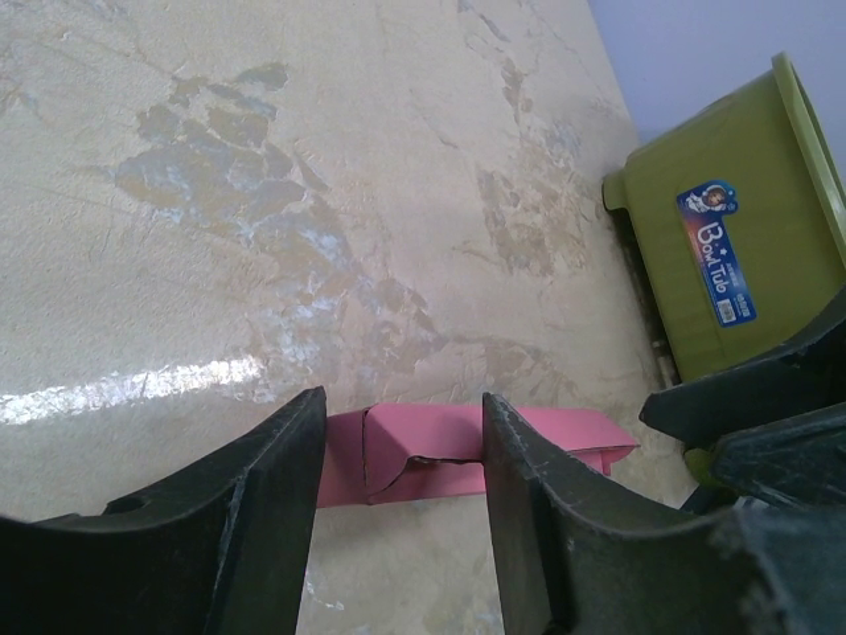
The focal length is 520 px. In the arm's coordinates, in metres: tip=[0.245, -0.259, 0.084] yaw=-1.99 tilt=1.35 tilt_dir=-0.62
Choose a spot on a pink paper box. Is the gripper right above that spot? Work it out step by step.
Pink paper box: at (391, 453)
Going straight down, the gripper lands at: (402, 406)
Offset right in the picture ≈ -0.006 m
Offset up in the picture ≈ -0.015 m
Picture right, in the arm's axes = (cos(yaw), sin(yaw)) = (cos(-1.99), sin(-1.99)) = (-0.407, -0.913)
Picture up, in the arm's axes = (-sin(yaw), cos(yaw)) = (0.913, -0.407)
Move = offset right · picture right + offset up · picture up = -0.006 · (-0.407, -0.913) + (-0.015) · (0.913, -0.407) = (-0.011, 0.012) m
New position = tip + move = (0.245, -0.259) + (-0.011, 0.012) = (0.234, -0.247) m
Length of the move = √((-0.011)² + 0.012²) = 0.016 m
Lined up (within 0.02 m)? 0.016 < 0.02, so yes
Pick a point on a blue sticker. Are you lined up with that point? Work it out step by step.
Blue sticker: at (703, 205)
Going straight down, the gripper lands at: (402, 406)
Offset right in the picture ≈ 0.314 m
Offset up in the picture ≈ 0.229 m
Picture right, in the arm's axes = (cos(yaw), sin(yaw)) = (cos(-1.99), sin(-1.99)) = (-0.407, -0.913)
Picture up, in the arm's axes = (-sin(yaw), cos(yaw)) = (0.913, -0.407)
Move = offset right · picture right + offset up · picture up = 0.314 · (-0.407, -0.913) + 0.229 · (0.913, -0.407) = (0.081, -0.380) m
New position = tip + move = (0.245, -0.259) + (0.081, -0.380) = (0.326, -0.639) m
Length of the move = √(0.081² + (-0.380)²) = 0.389 m
Lined up (within 0.02 m)? 0.389 ≥ 0.02, so no
